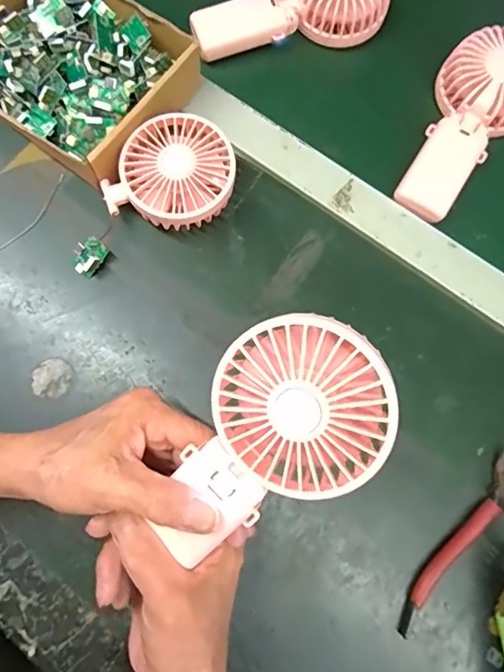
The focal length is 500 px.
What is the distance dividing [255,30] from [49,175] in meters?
0.224

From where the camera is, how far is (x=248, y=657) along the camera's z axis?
35.4cm

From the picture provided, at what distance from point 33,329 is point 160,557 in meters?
0.202

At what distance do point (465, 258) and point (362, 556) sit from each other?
0.242 metres

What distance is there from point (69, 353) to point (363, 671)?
306 mm

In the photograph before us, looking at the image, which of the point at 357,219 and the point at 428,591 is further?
the point at 357,219

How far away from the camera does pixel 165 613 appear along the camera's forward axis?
0.897ft

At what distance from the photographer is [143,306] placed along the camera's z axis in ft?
1.293

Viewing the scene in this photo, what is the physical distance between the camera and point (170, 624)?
0.273 meters

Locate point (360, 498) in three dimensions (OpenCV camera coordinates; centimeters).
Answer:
(7.9, 11.9, 38.5)

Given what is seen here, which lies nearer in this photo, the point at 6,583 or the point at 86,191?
the point at 6,583

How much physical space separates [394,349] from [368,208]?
0.392ft

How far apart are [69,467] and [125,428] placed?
36 millimetres

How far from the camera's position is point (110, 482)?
26.1 centimetres

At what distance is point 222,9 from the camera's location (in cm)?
42.6

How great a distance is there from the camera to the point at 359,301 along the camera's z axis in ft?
1.327

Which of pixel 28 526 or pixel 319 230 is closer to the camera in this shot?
pixel 28 526

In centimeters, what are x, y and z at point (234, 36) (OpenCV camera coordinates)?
(-1.6, -26.9, 42.5)

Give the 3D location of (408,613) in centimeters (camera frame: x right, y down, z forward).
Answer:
(10.7, 18.9, 36.5)

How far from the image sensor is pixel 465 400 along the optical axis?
1.311 ft

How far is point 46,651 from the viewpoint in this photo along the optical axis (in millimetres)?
345
